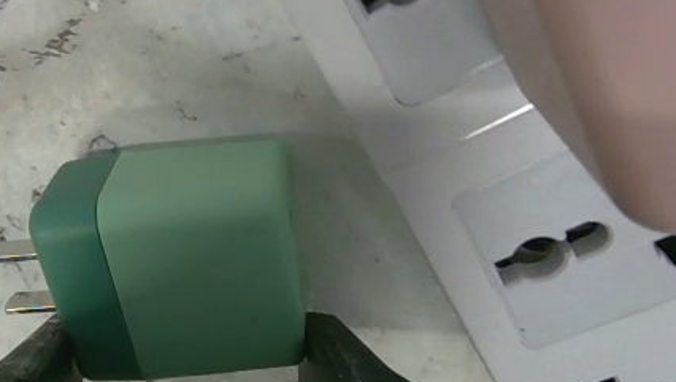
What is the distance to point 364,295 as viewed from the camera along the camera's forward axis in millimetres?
153

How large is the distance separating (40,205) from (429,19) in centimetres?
7.1

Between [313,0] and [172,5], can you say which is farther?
[172,5]

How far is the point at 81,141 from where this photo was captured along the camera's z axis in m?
0.134

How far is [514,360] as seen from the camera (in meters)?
0.124

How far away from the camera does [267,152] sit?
126 millimetres

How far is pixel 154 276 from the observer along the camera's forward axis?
0.116 metres

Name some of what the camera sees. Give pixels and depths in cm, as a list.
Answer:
- green plug [184,255]: 11.6 cm
- white power strip [533,175]: 10.7 cm

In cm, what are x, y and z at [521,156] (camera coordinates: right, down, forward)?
(2.6, -0.5, 10.6)

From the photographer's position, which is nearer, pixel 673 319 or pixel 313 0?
pixel 313 0

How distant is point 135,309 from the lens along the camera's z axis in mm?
119

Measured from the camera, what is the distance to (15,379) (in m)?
0.093

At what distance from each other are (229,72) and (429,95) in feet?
0.145

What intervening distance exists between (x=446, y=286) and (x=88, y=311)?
0.063 meters

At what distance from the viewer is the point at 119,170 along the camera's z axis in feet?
0.405

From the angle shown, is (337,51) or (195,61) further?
(195,61)

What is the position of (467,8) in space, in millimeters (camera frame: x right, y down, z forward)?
(16, -24, 96)

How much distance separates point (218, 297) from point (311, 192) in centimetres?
3.2
